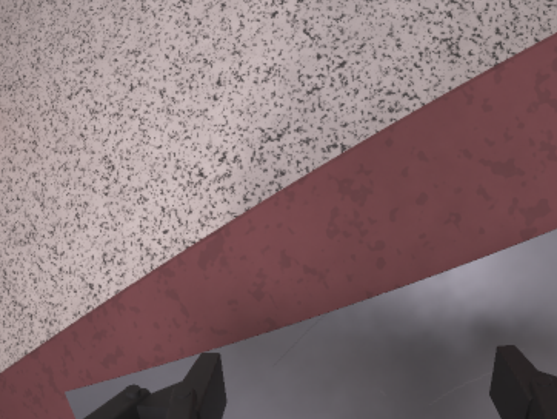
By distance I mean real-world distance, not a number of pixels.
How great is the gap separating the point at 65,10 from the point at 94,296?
0.85 metres

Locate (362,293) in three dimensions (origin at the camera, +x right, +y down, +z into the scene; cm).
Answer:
(3.5, 3.5, 19.8)

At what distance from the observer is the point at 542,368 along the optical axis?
0.17 meters

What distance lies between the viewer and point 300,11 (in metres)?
1.07

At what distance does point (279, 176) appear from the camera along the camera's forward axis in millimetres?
1088

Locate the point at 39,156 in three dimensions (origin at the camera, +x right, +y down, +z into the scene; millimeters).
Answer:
(-714, -161, 1316)

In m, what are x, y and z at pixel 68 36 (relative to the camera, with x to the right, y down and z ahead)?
(-0.634, -0.513, 1.290)

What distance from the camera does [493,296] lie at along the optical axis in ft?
0.59

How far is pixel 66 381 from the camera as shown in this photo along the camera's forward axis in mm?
248

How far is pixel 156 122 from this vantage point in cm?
118.7

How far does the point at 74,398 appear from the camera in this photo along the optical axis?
24.5 cm

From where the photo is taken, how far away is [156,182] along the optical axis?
1186 millimetres

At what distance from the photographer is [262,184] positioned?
110.0 cm
